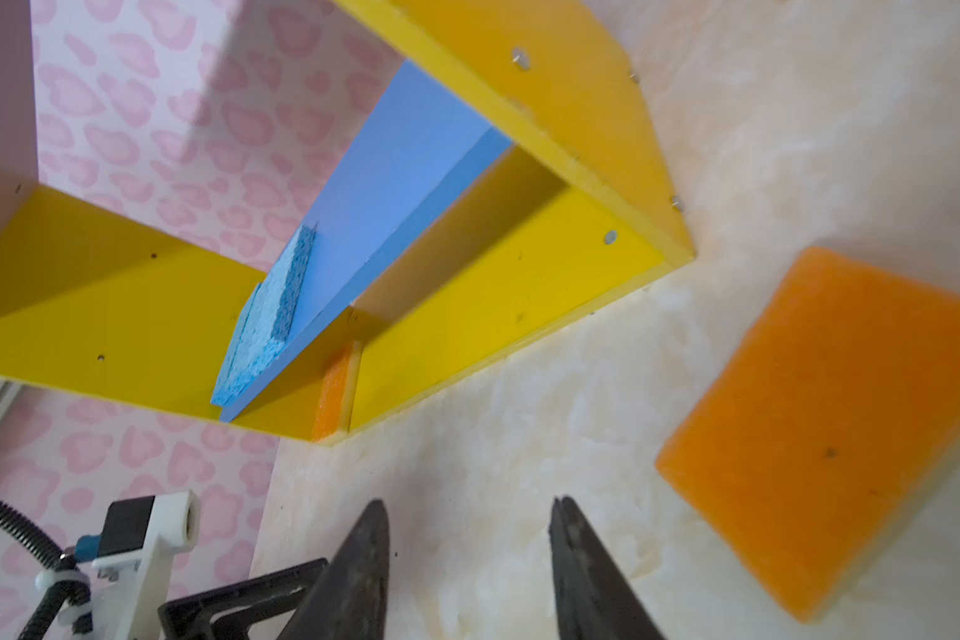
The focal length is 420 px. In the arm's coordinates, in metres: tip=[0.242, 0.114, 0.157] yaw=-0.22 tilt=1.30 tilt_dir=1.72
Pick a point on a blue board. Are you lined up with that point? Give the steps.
Blue board: pixel (426, 145)
Going straight down, the gripper lands at: (744, 561)
Gap right in the image ≈ -0.040 m
Gap up in the image ≈ 0.178 m
Image right, in the arm's axes = (cos(yaw), sin(yaw)) = (cos(-0.22), sin(-0.22)) = (0.976, -0.218)
Image up, in the arm's axes = (-sin(yaw), cos(yaw)) = (0.218, 0.976)
Move = gap right · image right + gap up · image up = -0.040 · (0.976, -0.218) + 0.178 · (0.218, 0.976) = (0.000, 0.182) m
Target = tip + move = (0.242, 0.114) + (0.000, 0.182) = (0.242, 0.296) m
Length of the move = √(0.000² + 0.182²) = 0.182 m
Lined up (within 0.02 m)? 0.182 ≥ 0.02, so no
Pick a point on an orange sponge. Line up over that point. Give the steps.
Orange sponge: pixel (869, 370)
Going straight down, the gripper lands at: (744, 561)
Gap right in the image ≈ 0.063 m
Gap up in the image ≈ 0.049 m
Image right, in the arm's axes = (cos(yaw), sin(yaw)) = (cos(-0.22), sin(-0.22)) = (0.976, -0.218)
Image up, in the arm's axes = (-sin(yaw), cos(yaw)) = (0.218, 0.976)
Move = gap right · image right + gap up · image up = 0.063 · (0.976, -0.218) + 0.049 · (0.218, 0.976) = (0.072, 0.034) m
Target = tip + move = (0.242, 0.114) + (0.072, 0.034) = (0.314, 0.148) m
Length of the move = √(0.072² + 0.034²) = 0.080 m
Lined up before moving (within 0.02 m)? 0.080 ≥ 0.02, so no
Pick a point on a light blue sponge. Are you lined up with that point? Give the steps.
Light blue sponge: pixel (272, 318)
Going straight down, the gripper lands at: (744, 561)
Gap right in the image ≈ -0.252 m
Gap up in the image ≈ 0.176 m
Image right, in the arm's axes = (cos(yaw), sin(yaw)) = (cos(-0.22), sin(-0.22)) = (0.976, -0.218)
Image up, in the arm's axes = (-sin(yaw), cos(yaw)) = (0.218, 0.976)
Move = gap right · image right + gap up · image up = -0.252 · (0.976, -0.218) + 0.176 · (0.218, 0.976) = (-0.208, 0.227) m
Target = tip + move = (0.242, 0.114) + (-0.208, 0.227) = (0.034, 0.341) m
Length of the move = √((-0.208)² + 0.227²) = 0.308 m
Lined up (within 0.02 m)? 0.308 ≥ 0.02, so no
